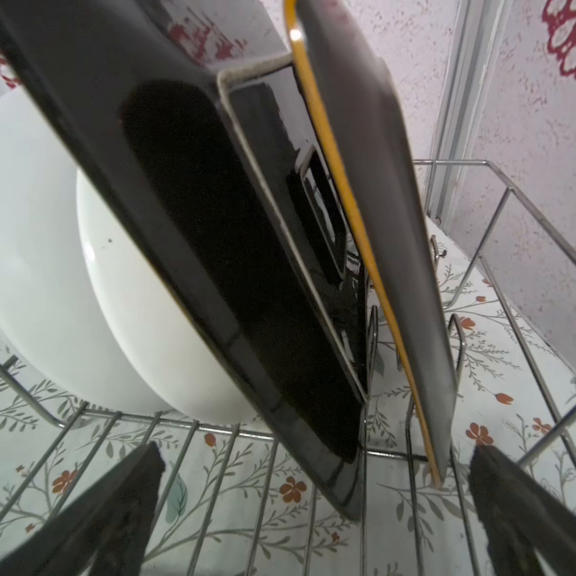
Question: How far vertically does the white plate at (16, 186) sit from the gripper's forward line, in the gripper's own frame (centimetres)? Positive means down.
Answer: -5.9

Question: By how much should the gripper move forward to bring its tips level with the white plate at (16, 186) (centimetres)?
Answer: 8.0

Question: gripper to the white plate at (16, 186): go left or go right?
Answer: left

